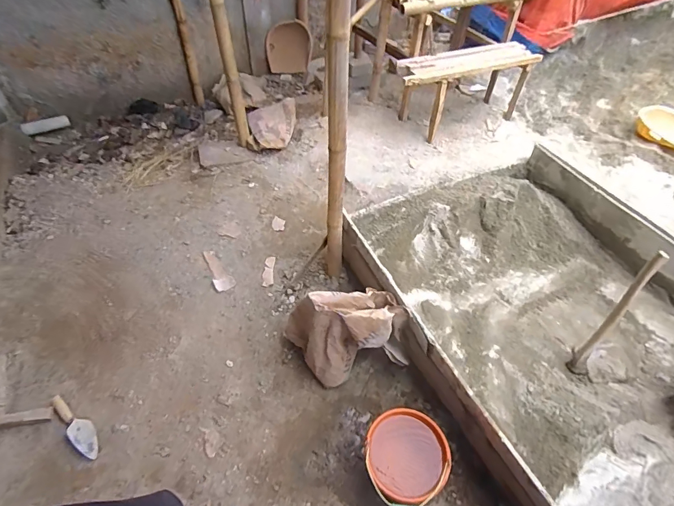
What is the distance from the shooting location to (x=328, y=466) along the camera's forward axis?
4.691 feet

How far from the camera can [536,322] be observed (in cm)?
172.1

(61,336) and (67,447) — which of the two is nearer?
(67,447)

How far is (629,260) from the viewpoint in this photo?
1.842 meters

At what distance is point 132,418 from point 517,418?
1.489 meters

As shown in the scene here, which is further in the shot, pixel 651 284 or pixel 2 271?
pixel 2 271

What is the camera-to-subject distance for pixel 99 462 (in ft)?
4.760

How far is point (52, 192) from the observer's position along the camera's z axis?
7.791ft

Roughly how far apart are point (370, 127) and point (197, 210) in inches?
47.97

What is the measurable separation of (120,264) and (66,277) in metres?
0.255

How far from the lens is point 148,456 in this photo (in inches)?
57.55

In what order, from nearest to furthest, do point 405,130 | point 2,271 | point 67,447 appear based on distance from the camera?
point 67,447
point 2,271
point 405,130

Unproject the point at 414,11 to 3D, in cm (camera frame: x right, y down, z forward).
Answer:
(43.3, -136.0, 219.1)

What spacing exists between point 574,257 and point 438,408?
3.464 ft

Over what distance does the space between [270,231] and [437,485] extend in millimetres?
1411

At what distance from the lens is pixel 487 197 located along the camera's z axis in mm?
1909

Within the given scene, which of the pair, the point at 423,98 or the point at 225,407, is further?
the point at 423,98

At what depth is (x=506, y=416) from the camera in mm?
1458

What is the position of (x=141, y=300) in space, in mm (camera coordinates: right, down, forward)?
(-937, 228, 1866)

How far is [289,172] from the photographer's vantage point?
2398 millimetres

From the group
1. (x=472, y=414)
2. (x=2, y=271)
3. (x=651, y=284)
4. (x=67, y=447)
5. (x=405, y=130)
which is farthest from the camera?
(x=405, y=130)

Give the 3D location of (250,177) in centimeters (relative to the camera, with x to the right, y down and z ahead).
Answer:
(-53.4, -46.5, 240.1)

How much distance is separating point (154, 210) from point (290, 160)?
2.814 ft
